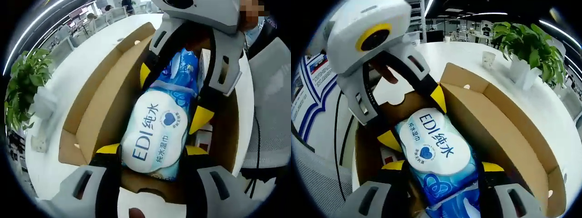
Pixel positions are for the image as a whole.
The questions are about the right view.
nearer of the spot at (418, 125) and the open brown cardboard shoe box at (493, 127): The open brown cardboard shoe box at (493, 127).
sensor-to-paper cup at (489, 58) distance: 15.3 in.
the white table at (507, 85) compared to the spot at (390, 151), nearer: The spot at (390, 151).
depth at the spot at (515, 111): 6.8 in.
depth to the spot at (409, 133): 5.0 in.
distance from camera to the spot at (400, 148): 4.7 in.
